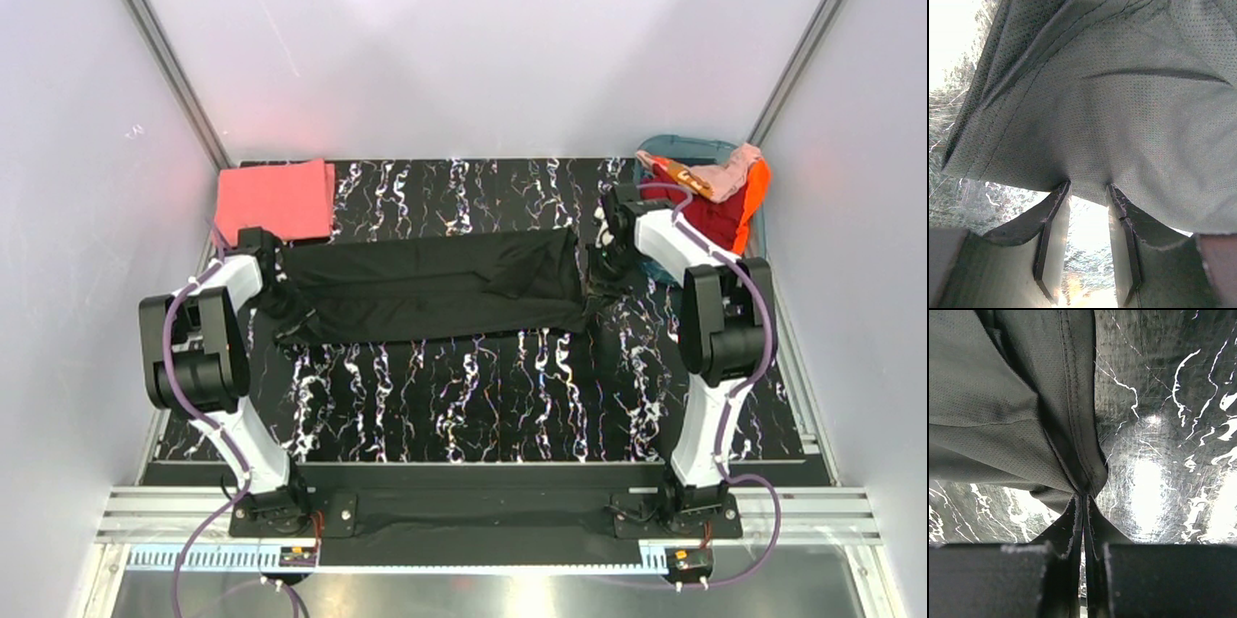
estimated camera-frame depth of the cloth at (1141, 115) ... 5.1 in.
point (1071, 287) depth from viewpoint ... 10.2 in.
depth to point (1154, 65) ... 4.5 in.
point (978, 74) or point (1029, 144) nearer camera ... Point (978, 74).
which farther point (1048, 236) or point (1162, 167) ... Point (1162, 167).
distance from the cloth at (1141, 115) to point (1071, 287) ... 8.3 in.
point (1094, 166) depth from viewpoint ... 5.5 in.
